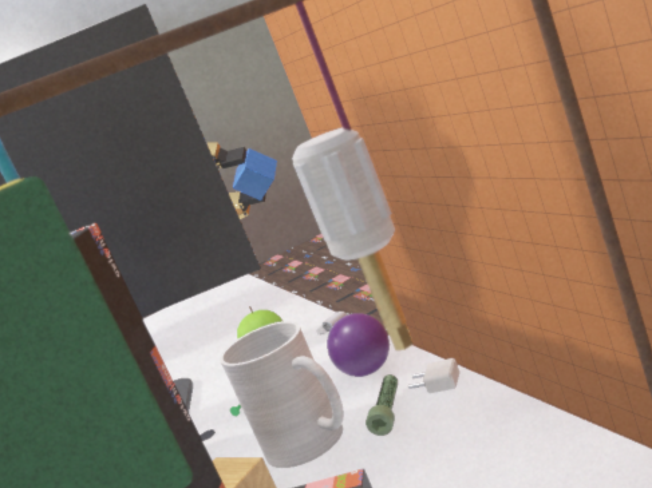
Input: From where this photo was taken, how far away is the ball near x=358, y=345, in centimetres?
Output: approximately 76.7 cm
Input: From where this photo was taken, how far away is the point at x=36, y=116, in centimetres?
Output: approximately 81.2 cm
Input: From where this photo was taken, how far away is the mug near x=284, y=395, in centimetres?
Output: approximately 66.4 cm
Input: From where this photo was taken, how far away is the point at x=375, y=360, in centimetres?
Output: approximately 77.4 cm
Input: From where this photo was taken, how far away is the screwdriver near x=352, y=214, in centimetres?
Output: approximately 26.8 cm
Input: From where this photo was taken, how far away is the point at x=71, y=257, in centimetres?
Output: approximately 19.7 cm
